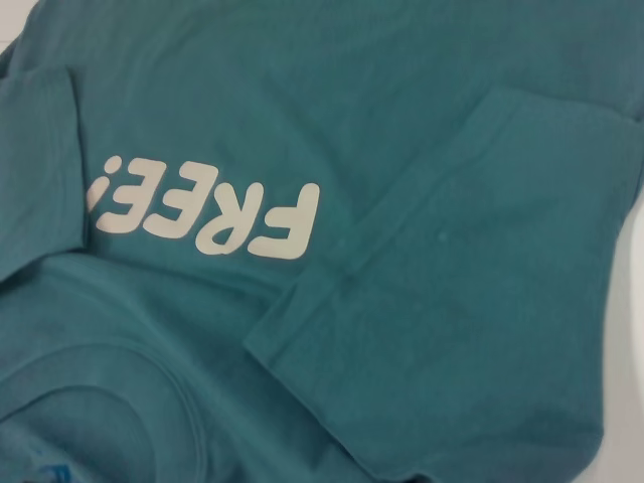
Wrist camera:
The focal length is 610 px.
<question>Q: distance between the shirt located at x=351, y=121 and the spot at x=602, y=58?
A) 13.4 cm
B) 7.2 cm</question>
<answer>A)</answer>
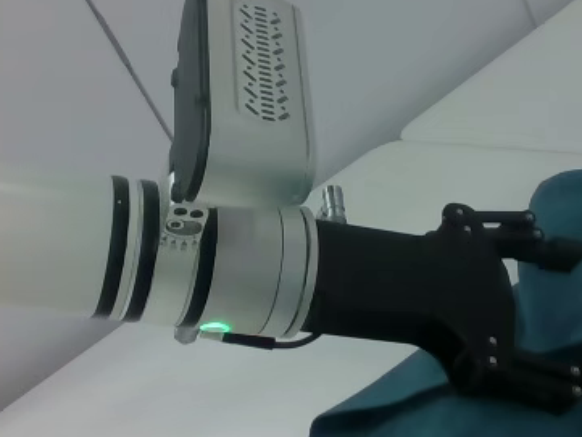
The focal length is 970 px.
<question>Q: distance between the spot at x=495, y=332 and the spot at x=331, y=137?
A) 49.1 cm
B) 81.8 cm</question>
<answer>A)</answer>
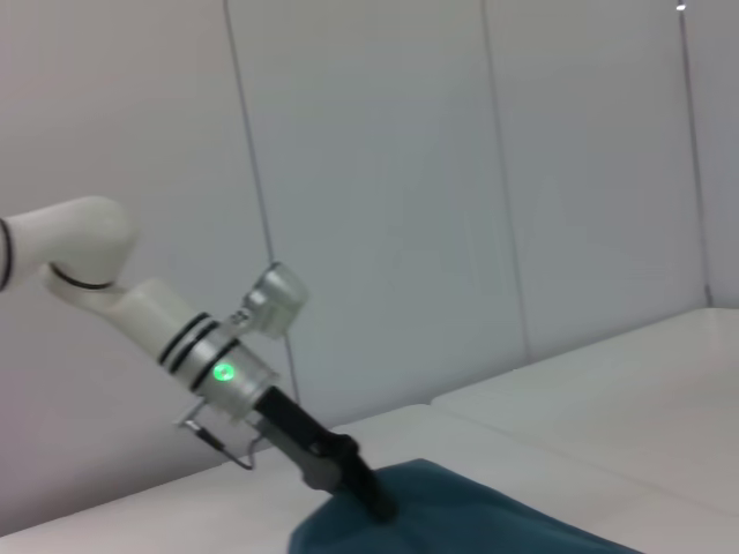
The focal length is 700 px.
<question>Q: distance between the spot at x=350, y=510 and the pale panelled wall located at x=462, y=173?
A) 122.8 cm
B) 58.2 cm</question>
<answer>B)</answer>
